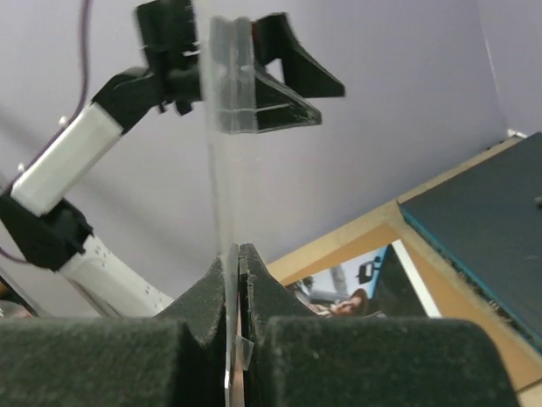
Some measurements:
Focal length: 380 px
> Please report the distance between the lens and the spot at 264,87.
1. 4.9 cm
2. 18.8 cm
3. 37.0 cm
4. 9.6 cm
3. 37.0 cm
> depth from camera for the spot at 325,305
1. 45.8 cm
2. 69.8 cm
2. 69.8 cm
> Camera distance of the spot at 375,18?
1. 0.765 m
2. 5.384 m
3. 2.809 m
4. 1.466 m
1. 0.765 m
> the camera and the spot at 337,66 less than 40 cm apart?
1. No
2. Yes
1. No
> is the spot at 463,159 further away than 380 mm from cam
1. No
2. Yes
2. Yes
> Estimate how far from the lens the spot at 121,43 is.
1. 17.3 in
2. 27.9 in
2. 27.9 in
